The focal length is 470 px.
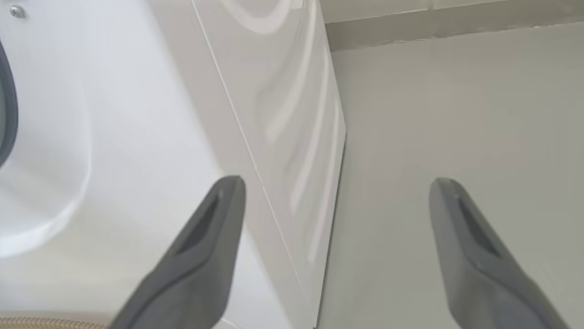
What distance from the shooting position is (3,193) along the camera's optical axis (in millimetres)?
449

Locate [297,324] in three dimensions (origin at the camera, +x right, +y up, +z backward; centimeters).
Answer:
(0.6, -17.1, -50.4)

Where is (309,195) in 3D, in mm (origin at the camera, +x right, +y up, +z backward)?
(21, -39, -583)

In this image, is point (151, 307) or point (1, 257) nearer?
point (151, 307)

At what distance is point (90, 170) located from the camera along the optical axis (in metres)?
0.375

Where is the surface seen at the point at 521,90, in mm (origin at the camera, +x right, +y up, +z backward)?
(435, 142, -859)

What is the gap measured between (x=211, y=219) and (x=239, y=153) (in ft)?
0.955

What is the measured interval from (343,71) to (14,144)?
2.556 ft

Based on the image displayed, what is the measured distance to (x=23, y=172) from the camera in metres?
0.422

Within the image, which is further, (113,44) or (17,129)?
(17,129)

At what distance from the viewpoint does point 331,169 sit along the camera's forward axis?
71.7 cm

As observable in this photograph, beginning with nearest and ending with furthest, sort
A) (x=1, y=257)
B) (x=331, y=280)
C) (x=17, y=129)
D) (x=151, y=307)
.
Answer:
(x=151, y=307) → (x=17, y=129) → (x=1, y=257) → (x=331, y=280)

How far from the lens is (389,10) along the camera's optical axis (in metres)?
1.081

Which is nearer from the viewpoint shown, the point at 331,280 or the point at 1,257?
the point at 1,257

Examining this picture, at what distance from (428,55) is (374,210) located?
0.487 m

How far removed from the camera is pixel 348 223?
70.9 centimetres

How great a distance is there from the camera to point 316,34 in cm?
68.6

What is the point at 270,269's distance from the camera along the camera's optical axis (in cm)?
44.1

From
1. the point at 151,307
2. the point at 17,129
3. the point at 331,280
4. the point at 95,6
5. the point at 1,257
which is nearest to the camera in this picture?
the point at 151,307

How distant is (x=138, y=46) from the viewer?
29.2cm

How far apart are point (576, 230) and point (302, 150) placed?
381 millimetres

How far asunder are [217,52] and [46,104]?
5.30 inches

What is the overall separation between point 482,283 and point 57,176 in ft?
1.336
